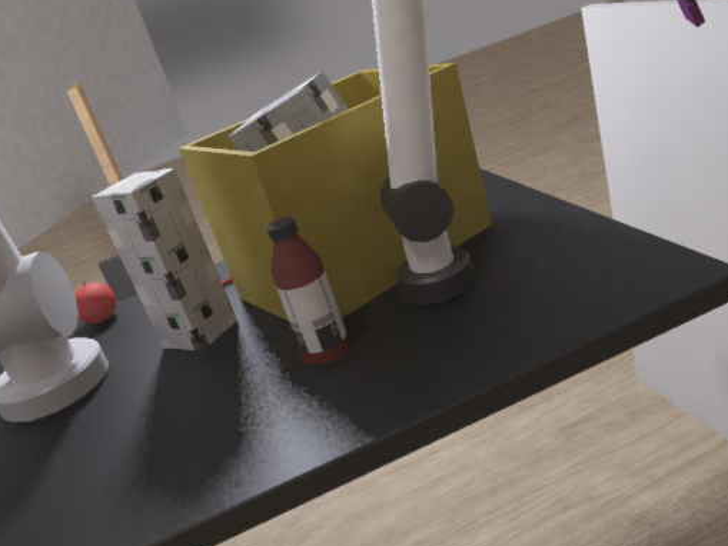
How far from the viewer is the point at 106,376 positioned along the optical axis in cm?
88.4

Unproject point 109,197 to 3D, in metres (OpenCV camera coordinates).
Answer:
(-0.290, -0.086, 0.810)

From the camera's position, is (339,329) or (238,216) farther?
(238,216)

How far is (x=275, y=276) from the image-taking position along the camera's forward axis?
72.7cm

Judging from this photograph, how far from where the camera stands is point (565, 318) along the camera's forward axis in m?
0.71

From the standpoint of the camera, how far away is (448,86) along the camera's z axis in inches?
34.49

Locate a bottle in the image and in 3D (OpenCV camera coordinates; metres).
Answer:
(306, 295), at (-0.059, 0.022, 0.727)

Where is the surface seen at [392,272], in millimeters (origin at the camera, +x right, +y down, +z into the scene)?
(35, -1, 877)

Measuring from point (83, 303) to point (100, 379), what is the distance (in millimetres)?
191

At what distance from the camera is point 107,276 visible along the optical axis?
2.31m

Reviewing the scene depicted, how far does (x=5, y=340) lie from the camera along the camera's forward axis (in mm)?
808

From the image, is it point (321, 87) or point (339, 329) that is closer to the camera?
point (339, 329)

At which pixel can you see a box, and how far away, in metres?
[166, 259], 0.826 metres

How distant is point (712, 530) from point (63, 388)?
3.300 feet

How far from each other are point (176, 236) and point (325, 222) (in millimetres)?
181

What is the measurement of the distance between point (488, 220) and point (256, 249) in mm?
317

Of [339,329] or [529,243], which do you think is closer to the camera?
[339,329]

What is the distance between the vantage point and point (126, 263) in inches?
33.78

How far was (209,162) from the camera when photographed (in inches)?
32.96
